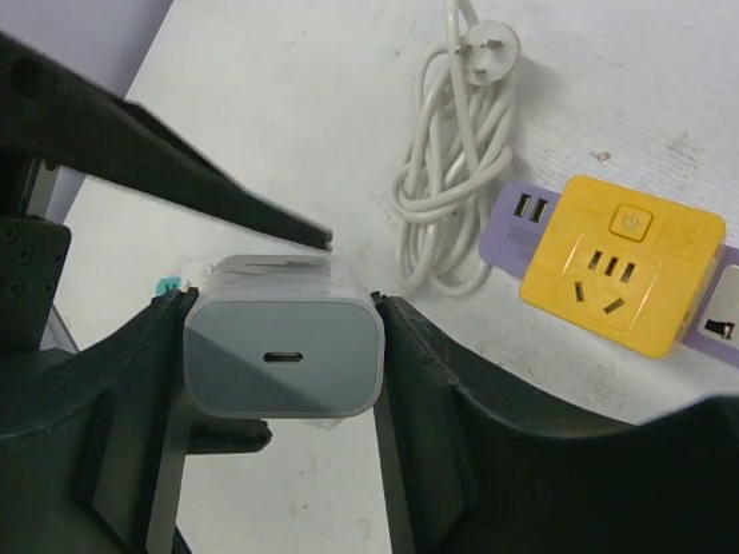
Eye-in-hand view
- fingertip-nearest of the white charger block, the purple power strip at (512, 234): white charger block
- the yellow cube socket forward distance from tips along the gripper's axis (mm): 56
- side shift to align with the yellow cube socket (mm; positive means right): 134
